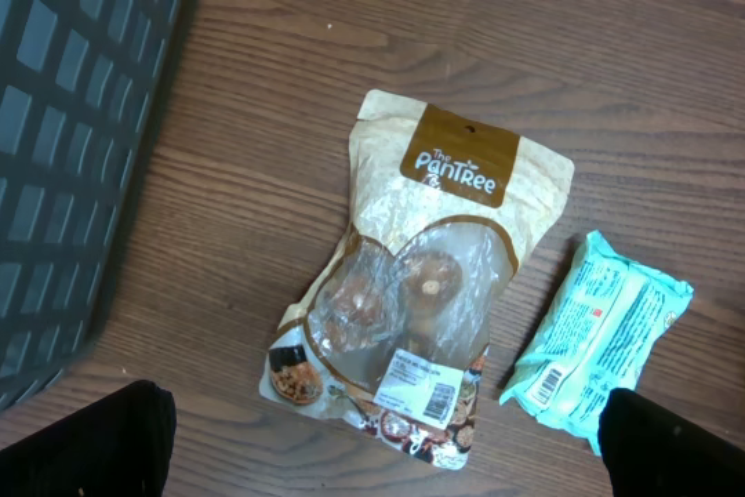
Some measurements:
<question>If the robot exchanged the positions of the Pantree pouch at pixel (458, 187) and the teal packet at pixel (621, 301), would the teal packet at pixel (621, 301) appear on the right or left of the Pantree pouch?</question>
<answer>Left</answer>
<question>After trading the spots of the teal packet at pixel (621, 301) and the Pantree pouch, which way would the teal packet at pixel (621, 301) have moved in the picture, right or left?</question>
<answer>Left</answer>
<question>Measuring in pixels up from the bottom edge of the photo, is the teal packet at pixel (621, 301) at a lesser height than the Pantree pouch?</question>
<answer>Yes</answer>
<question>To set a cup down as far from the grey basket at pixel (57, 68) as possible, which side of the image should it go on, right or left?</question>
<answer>Right</answer>
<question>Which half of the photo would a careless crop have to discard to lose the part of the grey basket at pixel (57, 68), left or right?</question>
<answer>Left</answer>
